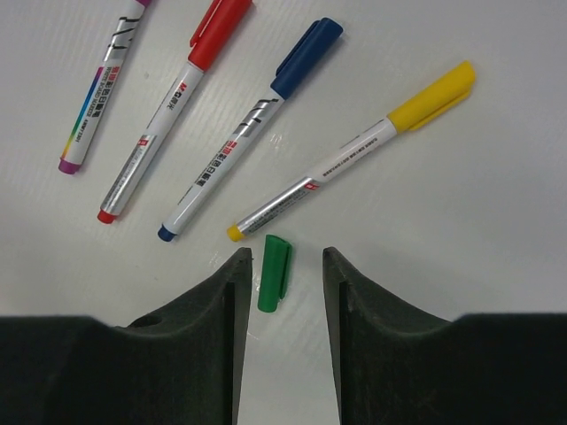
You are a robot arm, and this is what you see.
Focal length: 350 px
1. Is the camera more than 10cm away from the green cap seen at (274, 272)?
Yes.
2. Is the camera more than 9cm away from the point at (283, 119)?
Yes.
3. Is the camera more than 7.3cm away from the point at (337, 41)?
Yes.
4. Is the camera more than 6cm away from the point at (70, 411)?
No.
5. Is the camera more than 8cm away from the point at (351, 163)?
Yes.
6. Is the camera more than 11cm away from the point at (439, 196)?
Yes.
